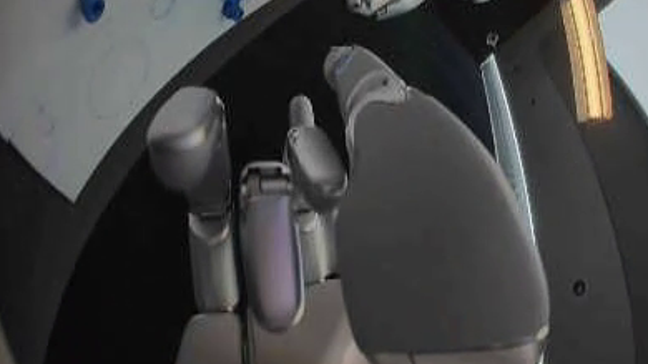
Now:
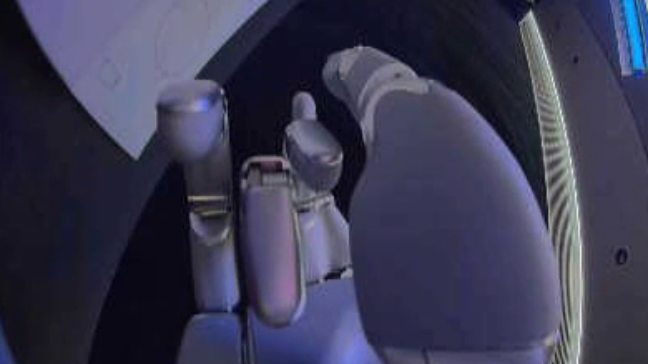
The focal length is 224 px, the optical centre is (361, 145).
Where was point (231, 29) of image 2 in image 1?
[175, 70]
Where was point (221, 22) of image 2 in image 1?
[164, 64]
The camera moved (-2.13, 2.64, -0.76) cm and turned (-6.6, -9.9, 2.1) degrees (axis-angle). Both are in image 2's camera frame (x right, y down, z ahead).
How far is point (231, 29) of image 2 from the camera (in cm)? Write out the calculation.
In image 1: (175, 70)
Lens distortion: too large to triangulate
Estimated depth: about 22.7 cm
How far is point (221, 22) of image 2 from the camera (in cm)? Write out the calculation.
In image 1: (164, 64)
Lens distortion: too large to triangulate
Estimated depth: about 20.1 cm
